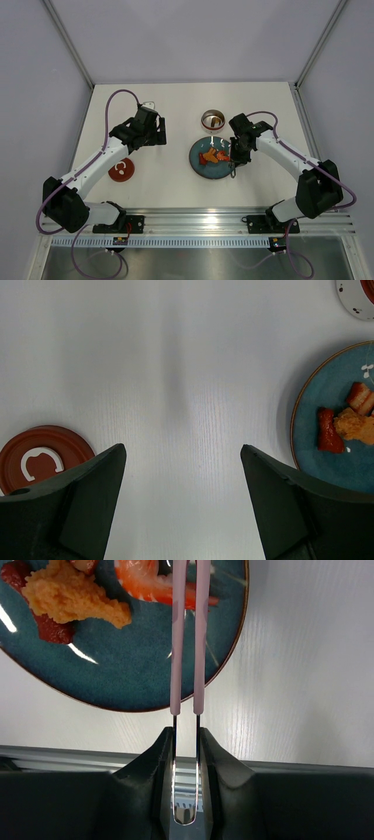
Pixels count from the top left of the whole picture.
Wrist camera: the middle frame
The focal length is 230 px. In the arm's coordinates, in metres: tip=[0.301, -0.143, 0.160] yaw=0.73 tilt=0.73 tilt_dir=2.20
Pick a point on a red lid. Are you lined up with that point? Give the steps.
Red lid: pixel (40, 460)
Where the gripper would land if it went straight down: (175, 421)
Offset right in the image ≈ -0.165 m
Offset up in the image ≈ -0.047 m
Image right, in the arm's axes = (cos(yaw), sin(yaw)) = (cos(0.73), sin(0.73)) = (0.745, 0.667)
Image up, in the arm's axes = (-sin(yaw), cos(yaw)) = (-0.667, 0.745)
Move = offset right × image right + offset up × image up = -0.165 × (0.745, 0.667) + (-0.047) × (-0.667, 0.745) = (-0.092, -0.145) m
Target = tip + move = (0.301, -0.143) + (-0.092, -0.145) = (0.209, -0.288) m
Distance to move = √((-0.092)² + (-0.145)²) = 0.172 m
Lined up (within 0.02 m)? 0.172 ≥ 0.02, so no
